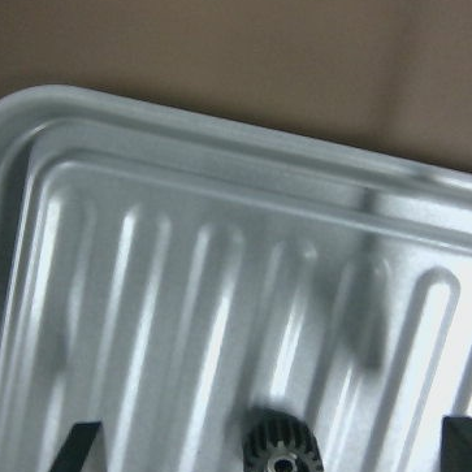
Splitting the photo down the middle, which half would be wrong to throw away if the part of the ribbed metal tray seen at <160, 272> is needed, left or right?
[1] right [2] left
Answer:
[2]
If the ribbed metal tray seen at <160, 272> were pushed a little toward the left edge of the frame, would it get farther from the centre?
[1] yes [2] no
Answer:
[1]
